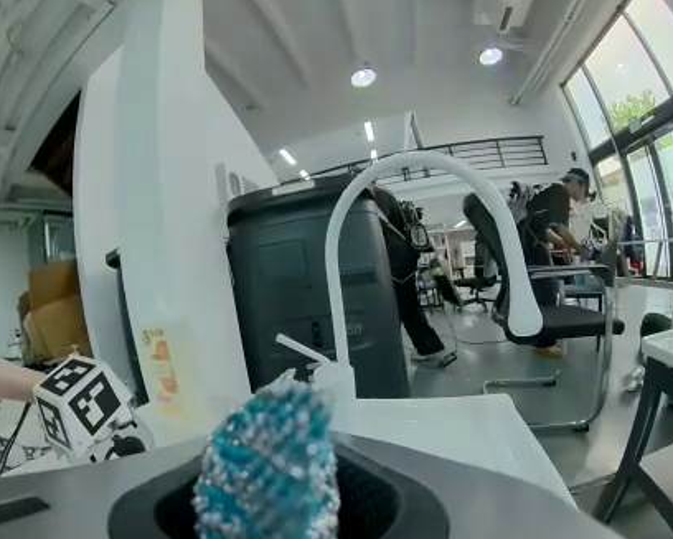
From where this photo was taken, how far away is the spot at 431,117?
[A] 324.6 centimeters [B] 529.3 centimeters
[B] 529.3 centimeters
Relative to the spot at 228,325, how far back does the spot at 439,140 sit?
[A] 262.8 centimeters [B] 146.0 centimeters [C] 473.1 centimeters [D] 81.1 centimeters
[C] 473.1 centimeters
How far is the spot at 502,180 from where the picture was taken?
[A] 1082.4 centimeters [B] 501.7 centimeters
[B] 501.7 centimeters
What distance separates the spot at 124,223 from the camera?
[A] 76.8 centimeters [B] 51.7 centimeters
[B] 51.7 centimeters
